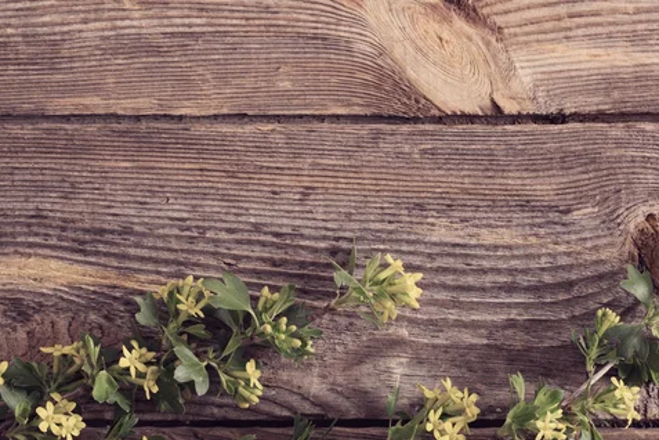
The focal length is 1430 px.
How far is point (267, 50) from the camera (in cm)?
70.5
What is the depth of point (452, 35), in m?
0.708
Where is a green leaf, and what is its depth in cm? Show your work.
Pixel: (191, 370)
Endpoints: (177, 346), (205, 392)
Size in pixels = sqrt((205 - 177)^2 + (392 - 346)^2) = 54 px
True size: about 2.3 cm
Depth = focal length * true size / size in pixels = 1430 * 2.3 / 54 = 60.9 cm
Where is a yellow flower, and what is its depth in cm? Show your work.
Pixel: (625, 400)
Endpoints: (615, 377), (630, 425)
Size in pixels = sqrt((630 - 615)^2 + (425 - 377)^2) = 50 px
True size: about 2.3 cm
Depth = focal length * true size / size in pixels = 1430 * 2.3 / 50 = 65.8 cm
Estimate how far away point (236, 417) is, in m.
0.676
